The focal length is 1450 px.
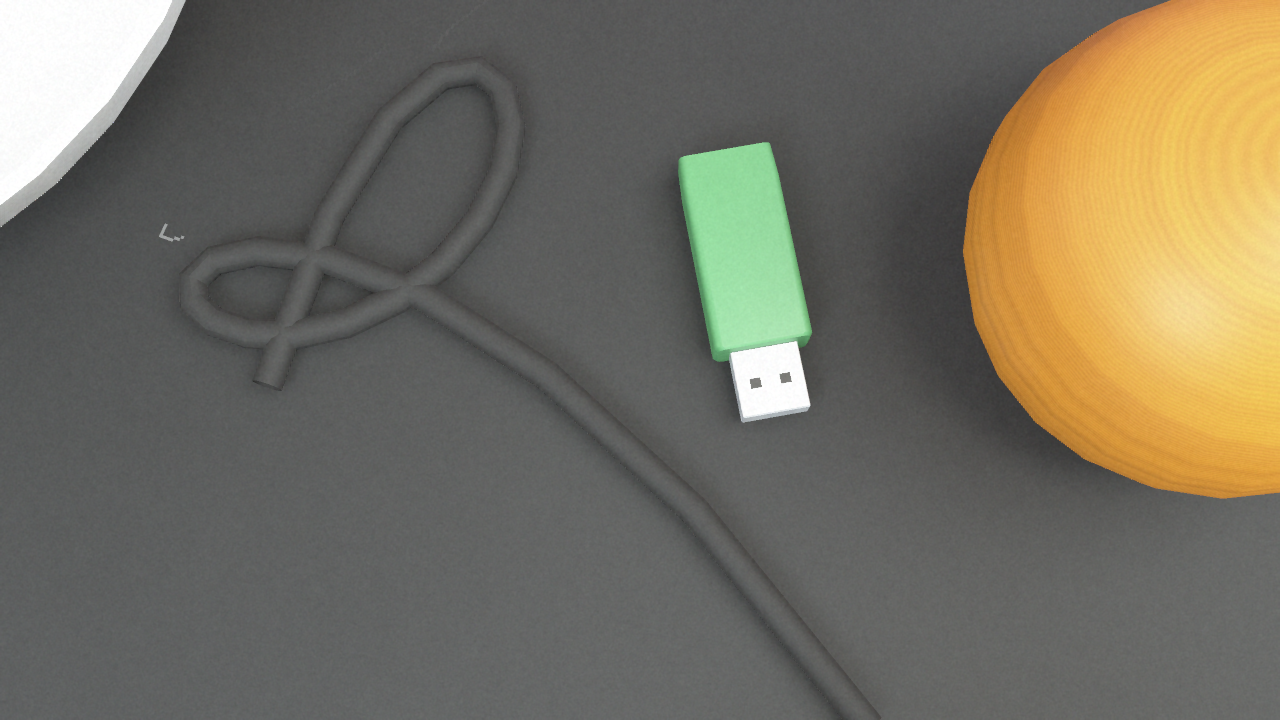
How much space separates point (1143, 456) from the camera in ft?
0.69

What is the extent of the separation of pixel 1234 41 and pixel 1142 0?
79 millimetres

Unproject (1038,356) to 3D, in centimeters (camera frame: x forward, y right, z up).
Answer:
(21.2, 5.9, 0.1)

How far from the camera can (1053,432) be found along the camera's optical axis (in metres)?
0.23

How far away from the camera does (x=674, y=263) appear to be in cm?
26.4

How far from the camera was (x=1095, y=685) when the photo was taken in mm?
246

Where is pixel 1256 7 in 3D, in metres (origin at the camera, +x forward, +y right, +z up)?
(0.207, 0.088, 0.051)

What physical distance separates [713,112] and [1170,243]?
100 mm

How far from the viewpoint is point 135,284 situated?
0.26 meters

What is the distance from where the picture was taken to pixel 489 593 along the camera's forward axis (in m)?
0.25

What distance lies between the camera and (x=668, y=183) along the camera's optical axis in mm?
267

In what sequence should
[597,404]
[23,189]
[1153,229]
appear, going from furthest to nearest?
1. [597,404]
2. [23,189]
3. [1153,229]

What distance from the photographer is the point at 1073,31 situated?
273mm

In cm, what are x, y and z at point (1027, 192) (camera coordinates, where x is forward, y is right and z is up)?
(21.0, 5.6, 2.4)

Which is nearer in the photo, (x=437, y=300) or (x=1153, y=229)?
(x=1153, y=229)

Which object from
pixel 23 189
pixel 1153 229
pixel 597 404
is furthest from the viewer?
pixel 597 404

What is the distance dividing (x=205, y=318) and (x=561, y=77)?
0.08 meters

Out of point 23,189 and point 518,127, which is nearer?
point 23,189

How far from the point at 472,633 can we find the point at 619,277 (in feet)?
0.23

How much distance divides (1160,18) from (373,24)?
0.14m

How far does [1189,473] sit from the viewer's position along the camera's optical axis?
0.691 feet

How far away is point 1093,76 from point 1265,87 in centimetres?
2.3
